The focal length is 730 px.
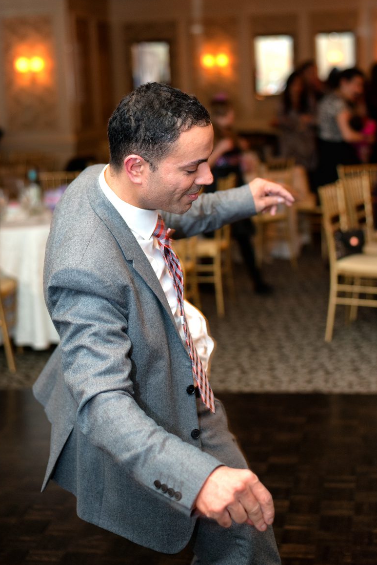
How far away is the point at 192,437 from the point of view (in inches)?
63.2

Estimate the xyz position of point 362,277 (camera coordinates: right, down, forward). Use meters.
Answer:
(1.41, -0.04, 5.87)

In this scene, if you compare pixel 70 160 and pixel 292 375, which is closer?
pixel 292 375

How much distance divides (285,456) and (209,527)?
1.57 meters

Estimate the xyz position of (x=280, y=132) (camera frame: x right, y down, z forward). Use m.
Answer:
(1.06, -1.74, 8.36)

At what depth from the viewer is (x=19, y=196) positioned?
5.64 metres

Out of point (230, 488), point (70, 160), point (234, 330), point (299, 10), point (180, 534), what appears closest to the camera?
point (230, 488)

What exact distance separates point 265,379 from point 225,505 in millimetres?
3039

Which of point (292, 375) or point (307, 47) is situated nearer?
point (292, 375)

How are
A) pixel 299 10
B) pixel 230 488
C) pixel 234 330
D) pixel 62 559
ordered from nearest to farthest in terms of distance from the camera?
1. pixel 230 488
2. pixel 62 559
3. pixel 234 330
4. pixel 299 10

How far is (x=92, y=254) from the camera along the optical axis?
1.39 m

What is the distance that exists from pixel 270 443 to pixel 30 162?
770 cm

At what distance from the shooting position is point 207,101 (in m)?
12.5

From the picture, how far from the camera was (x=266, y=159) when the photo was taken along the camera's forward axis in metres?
8.44

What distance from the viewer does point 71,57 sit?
10.5 meters

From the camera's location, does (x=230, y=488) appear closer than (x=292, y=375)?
Yes

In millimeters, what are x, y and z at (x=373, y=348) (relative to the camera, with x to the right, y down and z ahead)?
(1151, 413, 4518)

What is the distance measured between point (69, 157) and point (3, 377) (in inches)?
264

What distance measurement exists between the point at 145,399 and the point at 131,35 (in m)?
11.6

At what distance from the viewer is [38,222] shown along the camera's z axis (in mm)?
4936

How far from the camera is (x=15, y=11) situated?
10284 mm

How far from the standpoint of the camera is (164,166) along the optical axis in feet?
4.56

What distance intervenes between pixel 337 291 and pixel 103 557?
391 centimetres
